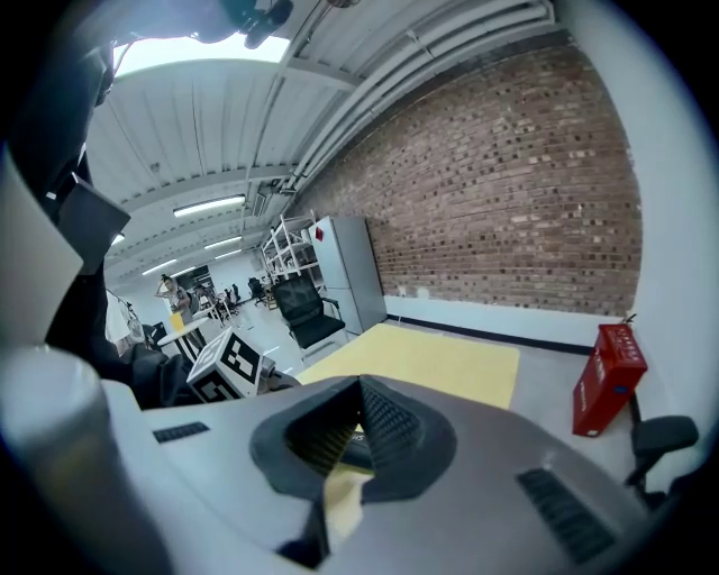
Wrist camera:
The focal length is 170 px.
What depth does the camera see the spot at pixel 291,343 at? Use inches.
97.3 in

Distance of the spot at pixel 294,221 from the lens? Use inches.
107.3 in

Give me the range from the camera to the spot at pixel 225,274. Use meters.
4.430 m

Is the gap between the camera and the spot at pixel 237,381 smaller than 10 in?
yes

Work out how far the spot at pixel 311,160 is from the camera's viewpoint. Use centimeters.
199.6 cm

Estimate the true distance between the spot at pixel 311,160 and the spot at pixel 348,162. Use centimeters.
55.7 cm

